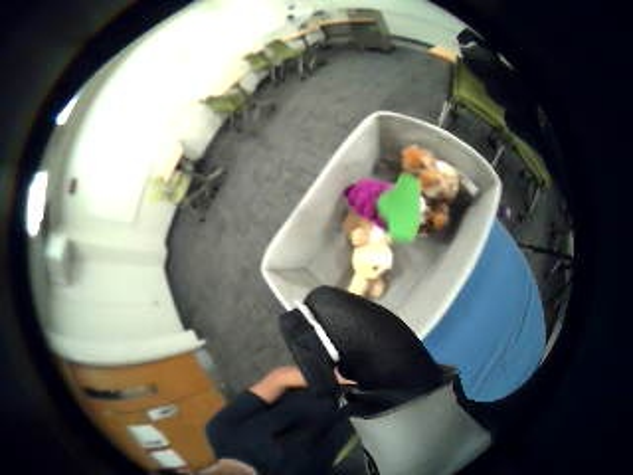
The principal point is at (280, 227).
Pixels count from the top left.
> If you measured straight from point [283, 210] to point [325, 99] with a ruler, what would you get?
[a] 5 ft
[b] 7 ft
a
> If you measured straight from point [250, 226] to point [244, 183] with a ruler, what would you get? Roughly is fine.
2 ft
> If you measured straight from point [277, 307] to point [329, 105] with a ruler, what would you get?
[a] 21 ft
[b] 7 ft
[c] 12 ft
b
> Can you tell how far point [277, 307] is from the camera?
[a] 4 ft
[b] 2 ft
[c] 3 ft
a
